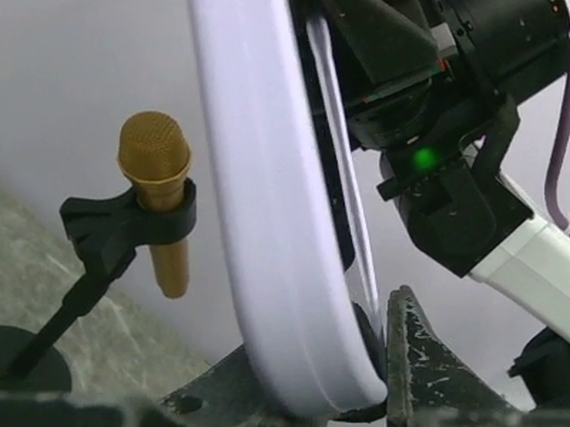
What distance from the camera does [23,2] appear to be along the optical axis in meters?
0.75

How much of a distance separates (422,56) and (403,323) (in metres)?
0.11

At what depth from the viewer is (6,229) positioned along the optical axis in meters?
0.74

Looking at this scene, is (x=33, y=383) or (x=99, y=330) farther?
(x=99, y=330)

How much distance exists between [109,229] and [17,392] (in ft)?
0.66

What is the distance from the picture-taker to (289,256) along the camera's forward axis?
71 mm

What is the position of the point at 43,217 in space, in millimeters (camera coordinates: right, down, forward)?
(-286, 5, 801)

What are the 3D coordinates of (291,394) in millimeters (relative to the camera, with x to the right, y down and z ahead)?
(1, 21, 72)

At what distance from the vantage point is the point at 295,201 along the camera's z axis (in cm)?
7.1

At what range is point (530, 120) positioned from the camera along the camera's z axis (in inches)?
27.41

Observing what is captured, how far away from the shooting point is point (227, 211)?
7.3cm

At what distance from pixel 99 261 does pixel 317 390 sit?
1.413ft

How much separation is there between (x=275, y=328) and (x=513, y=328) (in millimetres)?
747

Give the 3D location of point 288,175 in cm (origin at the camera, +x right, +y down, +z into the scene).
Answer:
(0.1, -0.4, 7.2)

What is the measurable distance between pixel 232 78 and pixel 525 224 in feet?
0.97

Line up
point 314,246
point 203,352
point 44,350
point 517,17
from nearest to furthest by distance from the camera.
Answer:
point 314,246, point 517,17, point 44,350, point 203,352

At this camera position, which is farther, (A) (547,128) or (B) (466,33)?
(A) (547,128)

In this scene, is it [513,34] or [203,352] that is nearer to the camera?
[513,34]

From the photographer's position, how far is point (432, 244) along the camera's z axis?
31.9 cm

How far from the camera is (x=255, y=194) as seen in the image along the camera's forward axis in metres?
0.07

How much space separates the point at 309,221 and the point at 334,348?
0.01 metres

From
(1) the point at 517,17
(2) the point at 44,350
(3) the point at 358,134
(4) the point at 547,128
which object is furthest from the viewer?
(4) the point at 547,128

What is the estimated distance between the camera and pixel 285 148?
0.236ft
